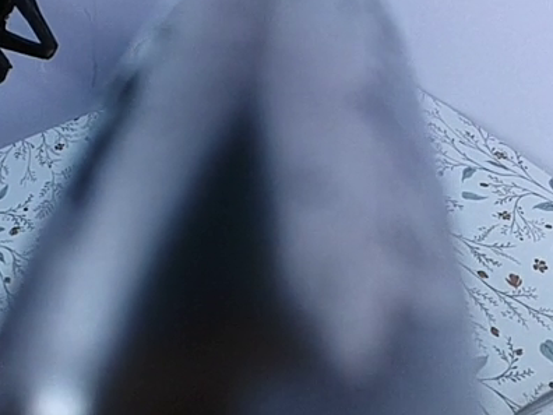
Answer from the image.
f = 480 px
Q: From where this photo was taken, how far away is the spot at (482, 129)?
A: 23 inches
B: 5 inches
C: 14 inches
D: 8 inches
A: A
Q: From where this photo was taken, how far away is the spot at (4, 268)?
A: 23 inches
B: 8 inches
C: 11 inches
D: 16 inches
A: D
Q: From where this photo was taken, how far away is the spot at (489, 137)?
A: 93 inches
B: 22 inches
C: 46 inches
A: B
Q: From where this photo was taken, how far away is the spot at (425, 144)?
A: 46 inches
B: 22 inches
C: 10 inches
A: B
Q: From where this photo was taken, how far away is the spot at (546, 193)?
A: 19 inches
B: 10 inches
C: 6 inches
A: A
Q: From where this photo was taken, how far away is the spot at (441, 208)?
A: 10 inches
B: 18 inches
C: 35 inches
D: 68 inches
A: B
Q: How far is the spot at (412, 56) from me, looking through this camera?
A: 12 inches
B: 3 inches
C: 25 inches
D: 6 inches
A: C
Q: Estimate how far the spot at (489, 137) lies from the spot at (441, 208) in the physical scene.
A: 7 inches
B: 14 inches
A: A
